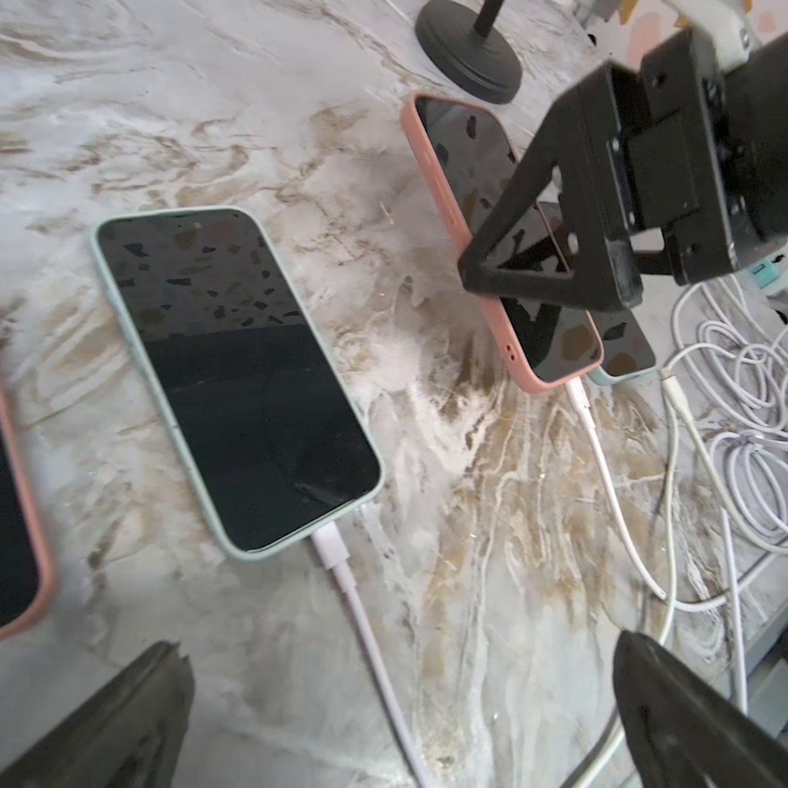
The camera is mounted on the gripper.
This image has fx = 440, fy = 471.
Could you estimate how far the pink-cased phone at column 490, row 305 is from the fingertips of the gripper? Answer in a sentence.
The gap between the jaw tips and the pink-cased phone at column 490, row 305 is about 0.149 m.

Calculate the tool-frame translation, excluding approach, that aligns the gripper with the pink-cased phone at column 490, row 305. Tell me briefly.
The gripper should go 0.041 m right and 0.037 m up.

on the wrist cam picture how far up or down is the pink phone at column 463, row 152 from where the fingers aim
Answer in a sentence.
In the gripper's frame, the pink phone at column 463, row 152 sits relative to its pointing line, up or down, at 0.096 m up.

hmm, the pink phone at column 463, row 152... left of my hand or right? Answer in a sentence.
Compared with the jaws, the pink phone at column 463, row 152 is off to the right.

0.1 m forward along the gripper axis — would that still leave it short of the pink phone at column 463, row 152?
yes

